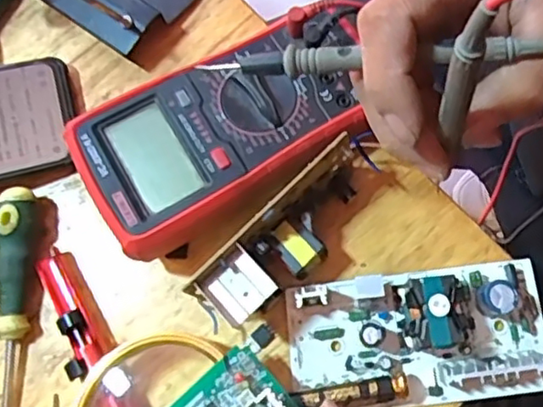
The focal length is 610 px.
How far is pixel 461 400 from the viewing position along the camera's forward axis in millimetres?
350

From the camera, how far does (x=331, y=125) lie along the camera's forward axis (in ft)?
1.17

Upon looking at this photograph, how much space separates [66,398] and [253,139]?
18.1 centimetres

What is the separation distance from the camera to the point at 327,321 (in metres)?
0.37

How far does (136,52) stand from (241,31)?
0.07m

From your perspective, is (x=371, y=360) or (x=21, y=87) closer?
(x=371, y=360)

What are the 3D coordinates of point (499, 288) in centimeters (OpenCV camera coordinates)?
(12.4, 4.6, 32.8)

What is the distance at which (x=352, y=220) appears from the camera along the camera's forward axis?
38.3cm

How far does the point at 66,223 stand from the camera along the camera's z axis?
404mm

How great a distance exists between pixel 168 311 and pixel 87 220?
78 mm

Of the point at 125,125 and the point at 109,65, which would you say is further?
the point at 109,65

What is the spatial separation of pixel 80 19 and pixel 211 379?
0.808 ft

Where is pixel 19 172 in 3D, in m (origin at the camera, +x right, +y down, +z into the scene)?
(-0.153, -0.022, 0.401)

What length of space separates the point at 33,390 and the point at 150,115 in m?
0.17

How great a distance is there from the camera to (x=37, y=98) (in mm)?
410

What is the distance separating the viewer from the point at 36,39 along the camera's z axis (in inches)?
17.19

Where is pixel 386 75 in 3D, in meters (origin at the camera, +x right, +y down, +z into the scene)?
(0.042, -0.047, 0.215)

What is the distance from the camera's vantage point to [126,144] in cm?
36.2

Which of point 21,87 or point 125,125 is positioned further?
point 21,87

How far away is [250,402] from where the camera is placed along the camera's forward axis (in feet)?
1.10
